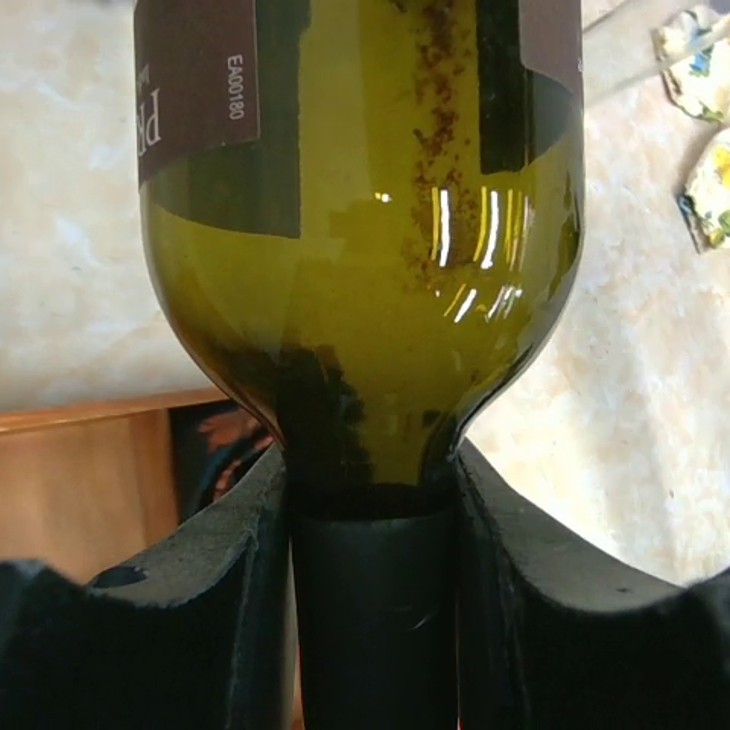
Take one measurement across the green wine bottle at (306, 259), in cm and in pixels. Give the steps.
Actual size ≈ 6.3 cm
Edge pixels: (148, 259), (577, 259)
Size in the image = 577 − 148 = 429 px
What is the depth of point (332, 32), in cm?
7.9
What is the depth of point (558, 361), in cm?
49.8
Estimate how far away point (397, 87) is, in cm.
8.0
